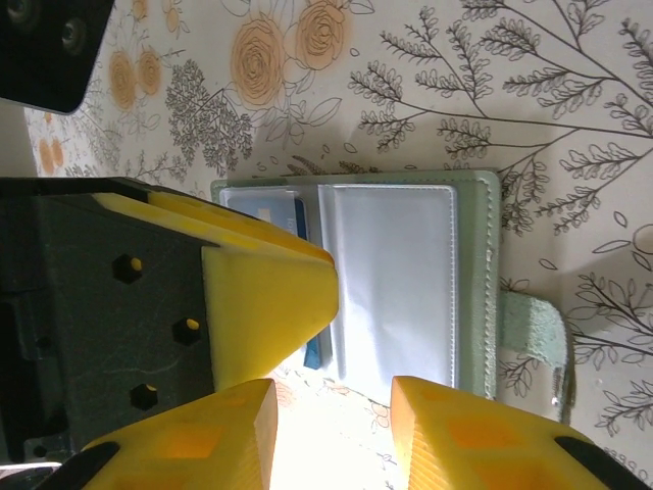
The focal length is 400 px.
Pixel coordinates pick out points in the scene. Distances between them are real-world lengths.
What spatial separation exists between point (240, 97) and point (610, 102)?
6.32 inches

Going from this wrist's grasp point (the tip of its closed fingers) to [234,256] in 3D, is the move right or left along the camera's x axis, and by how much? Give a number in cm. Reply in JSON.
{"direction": "left", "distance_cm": 2.1}

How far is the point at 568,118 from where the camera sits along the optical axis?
0.376ft

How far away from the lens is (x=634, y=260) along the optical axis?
11.2 centimetres

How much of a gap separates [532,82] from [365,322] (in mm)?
108

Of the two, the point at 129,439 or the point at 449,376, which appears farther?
the point at 449,376

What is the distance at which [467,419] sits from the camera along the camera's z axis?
0.232 feet

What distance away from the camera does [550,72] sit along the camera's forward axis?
0.378ft

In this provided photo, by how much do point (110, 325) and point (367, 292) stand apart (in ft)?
0.35

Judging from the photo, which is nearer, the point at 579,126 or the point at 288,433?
the point at 579,126

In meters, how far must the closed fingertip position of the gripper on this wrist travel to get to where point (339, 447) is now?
0.14

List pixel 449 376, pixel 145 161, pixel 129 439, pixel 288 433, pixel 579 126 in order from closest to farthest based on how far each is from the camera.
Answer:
pixel 129 439
pixel 579 126
pixel 449 376
pixel 288 433
pixel 145 161

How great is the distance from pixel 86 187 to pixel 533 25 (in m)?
0.14

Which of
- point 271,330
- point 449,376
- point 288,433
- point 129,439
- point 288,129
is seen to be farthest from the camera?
point 288,433

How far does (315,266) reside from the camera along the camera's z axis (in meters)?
0.10

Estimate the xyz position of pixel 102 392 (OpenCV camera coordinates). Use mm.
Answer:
(-48, 31, 83)

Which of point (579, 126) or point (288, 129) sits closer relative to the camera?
point (579, 126)

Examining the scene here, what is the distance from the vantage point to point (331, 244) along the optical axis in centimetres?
17.5

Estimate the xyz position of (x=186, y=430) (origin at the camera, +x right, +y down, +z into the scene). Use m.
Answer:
(-0.025, 0.033, 0.070)

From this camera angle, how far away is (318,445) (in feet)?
0.74

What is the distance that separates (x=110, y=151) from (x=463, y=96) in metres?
0.29

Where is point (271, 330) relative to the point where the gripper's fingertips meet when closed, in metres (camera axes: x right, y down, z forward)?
(-0.014, -0.016, -0.001)

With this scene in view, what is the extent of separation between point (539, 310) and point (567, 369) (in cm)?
2.1

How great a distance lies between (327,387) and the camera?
21.0cm

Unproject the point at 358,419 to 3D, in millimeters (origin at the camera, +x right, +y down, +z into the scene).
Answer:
(15, 88, 200)

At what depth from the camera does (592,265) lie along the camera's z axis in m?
0.12

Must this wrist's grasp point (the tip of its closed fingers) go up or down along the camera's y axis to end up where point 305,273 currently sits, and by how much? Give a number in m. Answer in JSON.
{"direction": "up", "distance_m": 0.029}
